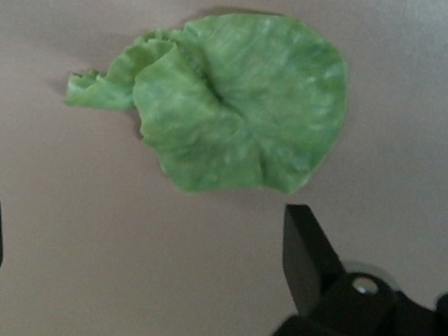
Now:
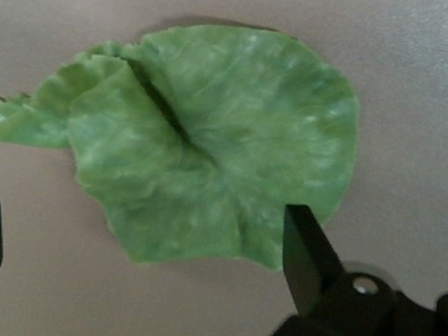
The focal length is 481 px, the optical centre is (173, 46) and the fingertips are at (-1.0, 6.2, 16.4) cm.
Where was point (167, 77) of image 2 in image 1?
[205, 53]
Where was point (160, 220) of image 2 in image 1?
[201, 160]
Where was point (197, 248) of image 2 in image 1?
[230, 180]
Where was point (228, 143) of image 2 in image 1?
[251, 100]
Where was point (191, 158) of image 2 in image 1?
[224, 112]
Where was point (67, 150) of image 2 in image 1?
[133, 110]
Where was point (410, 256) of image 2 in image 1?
[387, 179]
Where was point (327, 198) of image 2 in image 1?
[325, 138]
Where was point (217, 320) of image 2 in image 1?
[245, 235]
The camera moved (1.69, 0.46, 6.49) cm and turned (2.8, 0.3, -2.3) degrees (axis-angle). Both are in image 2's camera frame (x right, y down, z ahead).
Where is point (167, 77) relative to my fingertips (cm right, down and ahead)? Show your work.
Same point in image 1: (205, 53)
Lens distortion: small
Without the rotation = (205, 53) rotated by (-2.8, -0.3, 2.3) degrees = (202, 78)
Parallax in x = 202 − 167 = 35 px
Pixels from centre = 202 − 173 = 29 px
Depth = (focal length × move right − pixels from centre × move ahead) / parallax = (481 × 1.69 − 29 × 6.49) / 35 = (812.89 − 188.21) / 35 = 624.68 / 35 = 17.8 cm
Right of the camera = (x − centre x) × depth / focal length = (167 − 173) × 17.8 / 481 = -0.2 cm
Down from the camera = (y − centre y) × depth / focal length = (77 − 46) × 17.8 / 481 = 1.1 cm
From the fingertips = (right, down, depth) − fingertips = (-0.2, 1.1, 17.8) − (-1.0, 6.2, 16.4) = (0.8, -5.1, 1.4) cm
Would closing now pinch that exact spot? no
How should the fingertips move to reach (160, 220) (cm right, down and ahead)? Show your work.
Same point in image 1: (201, 160)
Lens distortion: small
Without the rotation = (201, 160) rotated by (-2.8, -0.3, 2.3) degrees = (194, 186)
Parallax in x = 194 − 160 = 34 px
Pixels from centre = 194 − 173 = 21 px
Depth = (focal length × move right − pixels from centre × move ahead) / parallax = (481 × 1.69 − 21 × 6.49) / 34 = (812.89 − 136.29) / 34 = 676.6 / 34 = 19.9 cm
Right of the camera = (x − centre x) × depth / focal length = (160 − 173) × 19.9 / 481 = -0.5 cm
Down from the camera = (y − centre y) × depth / focal length = (220 − 46) × 19.9 / 481 = 7.2 cm
From the fingertips = (right, down, depth) − fingertips = (-0.5, 7.2, 19.9) − (-1.0, 6.2, 16.4) = (0.5, 1.0, 3.5) cm
Would closing now pinch that exact spot? no
